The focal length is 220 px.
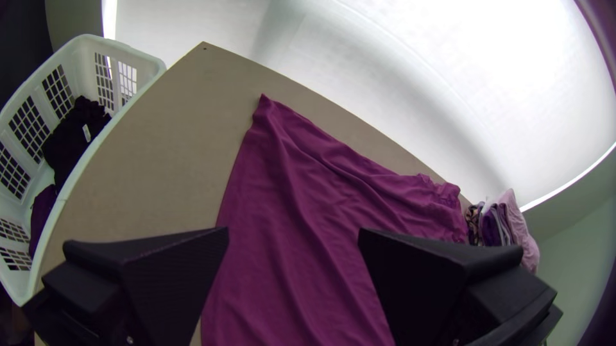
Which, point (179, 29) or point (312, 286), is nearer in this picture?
point (312, 286)

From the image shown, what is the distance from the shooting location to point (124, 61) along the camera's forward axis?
0.350m

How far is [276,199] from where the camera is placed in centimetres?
31.9

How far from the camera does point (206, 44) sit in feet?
1.357

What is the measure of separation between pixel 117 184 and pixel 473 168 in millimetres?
992

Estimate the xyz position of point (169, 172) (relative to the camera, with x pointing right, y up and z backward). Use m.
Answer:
(-0.174, 0.007, -0.277)

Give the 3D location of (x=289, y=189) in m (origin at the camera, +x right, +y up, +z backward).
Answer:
(-0.005, -0.018, -0.332)

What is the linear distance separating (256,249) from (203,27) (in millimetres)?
531

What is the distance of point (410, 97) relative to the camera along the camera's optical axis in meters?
0.496

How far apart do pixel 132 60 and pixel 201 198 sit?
38.0cm

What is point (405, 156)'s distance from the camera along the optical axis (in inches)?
20.39

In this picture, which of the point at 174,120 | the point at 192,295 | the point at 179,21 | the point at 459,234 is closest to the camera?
the point at 192,295

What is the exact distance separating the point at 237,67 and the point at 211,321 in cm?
45.6

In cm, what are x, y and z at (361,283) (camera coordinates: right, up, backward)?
(11.2, -17.2, -31.6)

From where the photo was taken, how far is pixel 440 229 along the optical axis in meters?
0.454

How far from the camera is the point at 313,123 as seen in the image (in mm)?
427

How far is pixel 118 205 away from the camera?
8.92 inches

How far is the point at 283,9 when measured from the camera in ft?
1.249

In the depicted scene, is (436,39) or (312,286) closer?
(312,286)

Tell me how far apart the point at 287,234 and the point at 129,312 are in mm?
269

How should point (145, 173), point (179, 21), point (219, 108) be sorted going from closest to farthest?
point (145, 173) → point (219, 108) → point (179, 21)

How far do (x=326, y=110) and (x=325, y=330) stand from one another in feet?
1.378
